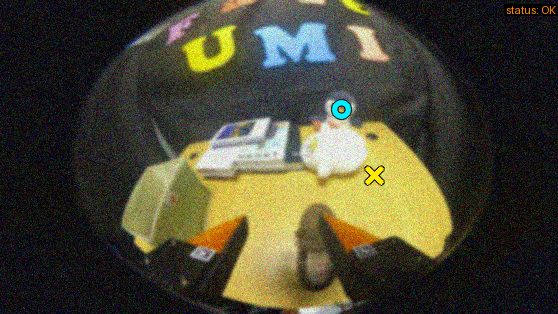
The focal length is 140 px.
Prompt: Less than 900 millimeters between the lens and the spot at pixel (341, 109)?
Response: Yes.

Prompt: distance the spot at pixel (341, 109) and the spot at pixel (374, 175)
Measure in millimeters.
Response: 252

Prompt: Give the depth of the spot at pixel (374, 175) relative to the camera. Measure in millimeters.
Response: 361

